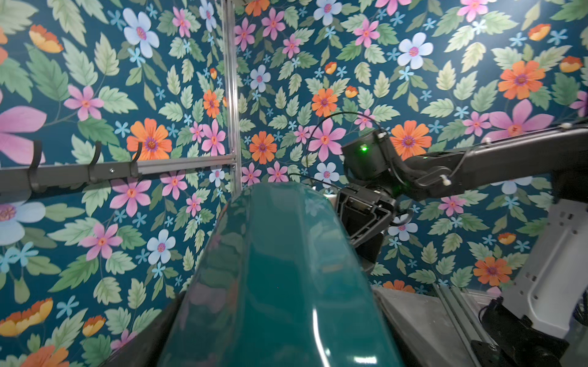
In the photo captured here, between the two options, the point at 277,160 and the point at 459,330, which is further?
the point at 277,160

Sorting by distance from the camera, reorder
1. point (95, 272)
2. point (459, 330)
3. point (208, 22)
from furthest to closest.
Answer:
1. point (208, 22)
2. point (459, 330)
3. point (95, 272)

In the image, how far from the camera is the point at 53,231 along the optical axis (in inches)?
14.54

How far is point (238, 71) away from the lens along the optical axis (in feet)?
2.679

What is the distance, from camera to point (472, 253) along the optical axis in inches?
24.78

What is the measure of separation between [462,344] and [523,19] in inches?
29.89

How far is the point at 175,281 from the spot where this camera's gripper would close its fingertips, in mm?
647

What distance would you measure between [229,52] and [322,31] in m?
0.354

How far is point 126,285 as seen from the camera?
1.603 feet

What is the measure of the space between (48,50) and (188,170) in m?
0.363

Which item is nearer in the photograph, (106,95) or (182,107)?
(106,95)

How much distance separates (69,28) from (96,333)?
0.563 meters

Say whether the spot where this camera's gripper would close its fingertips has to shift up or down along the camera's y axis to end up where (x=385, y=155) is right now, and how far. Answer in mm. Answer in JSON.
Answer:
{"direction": "up", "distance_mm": 94}

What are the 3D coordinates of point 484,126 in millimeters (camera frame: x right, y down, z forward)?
(569, -156, 576)

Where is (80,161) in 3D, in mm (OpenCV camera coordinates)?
(-392, -45, 400)

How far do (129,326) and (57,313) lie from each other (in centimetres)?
16.0

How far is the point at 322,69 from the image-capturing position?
0.703m

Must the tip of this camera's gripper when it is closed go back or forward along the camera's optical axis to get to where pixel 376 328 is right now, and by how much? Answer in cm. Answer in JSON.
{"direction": "back", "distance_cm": 3.8}

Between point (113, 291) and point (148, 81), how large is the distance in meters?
0.473

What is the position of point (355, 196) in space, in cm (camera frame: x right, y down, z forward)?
(10.1, 1.4, 28.1)

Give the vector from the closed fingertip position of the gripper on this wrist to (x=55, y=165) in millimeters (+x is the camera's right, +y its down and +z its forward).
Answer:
(-404, -86, 273)

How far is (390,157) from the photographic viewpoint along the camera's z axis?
314 millimetres

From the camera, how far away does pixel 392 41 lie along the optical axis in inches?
24.43

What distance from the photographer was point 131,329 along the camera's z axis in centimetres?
49.7

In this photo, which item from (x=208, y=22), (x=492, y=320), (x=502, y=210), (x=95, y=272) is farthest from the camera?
(x=208, y=22)

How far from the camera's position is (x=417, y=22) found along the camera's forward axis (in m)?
0.592
